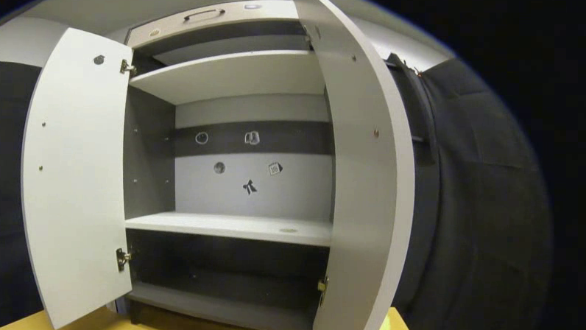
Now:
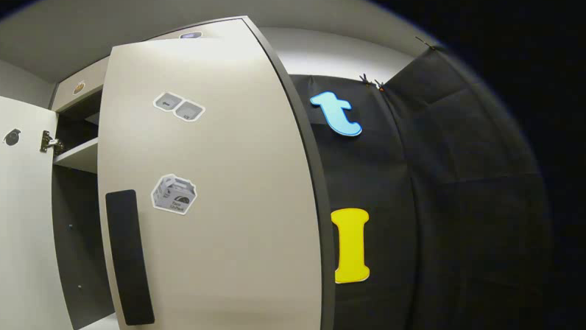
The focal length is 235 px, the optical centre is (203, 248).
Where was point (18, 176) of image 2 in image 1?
[100, 87]
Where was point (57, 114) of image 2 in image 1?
[133, 49]
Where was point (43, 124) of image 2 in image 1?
[123, 54]
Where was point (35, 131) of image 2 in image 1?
[117, 58]
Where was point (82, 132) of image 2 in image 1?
[149, 66]
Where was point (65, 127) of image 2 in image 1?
[138, 59]
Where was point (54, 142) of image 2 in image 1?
[130, 68]
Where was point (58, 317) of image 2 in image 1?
[114, 204]
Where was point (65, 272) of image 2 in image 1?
[127, 168]
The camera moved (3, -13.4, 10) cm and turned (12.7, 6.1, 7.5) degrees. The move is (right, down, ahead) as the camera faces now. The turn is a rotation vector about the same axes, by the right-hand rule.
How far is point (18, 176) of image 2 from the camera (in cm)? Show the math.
In image 1: (100, 87)
Lens distortion: too large to triangulate
Depth ≈ 32.5 cm
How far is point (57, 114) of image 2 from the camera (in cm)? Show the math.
In image 1: (133, 49)
Lens distortion: too large to triangulate
Depth ≈ 39.8 cm
